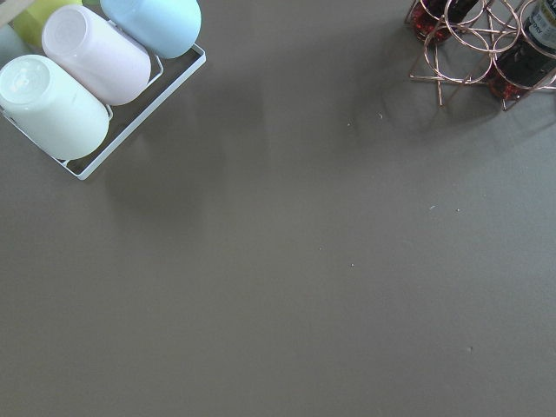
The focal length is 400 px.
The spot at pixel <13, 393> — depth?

0.418m

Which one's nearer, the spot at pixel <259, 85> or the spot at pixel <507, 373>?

the spot at pixel <507, 373>

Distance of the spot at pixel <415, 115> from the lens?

0.539m

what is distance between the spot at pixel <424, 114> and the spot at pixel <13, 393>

0.582m

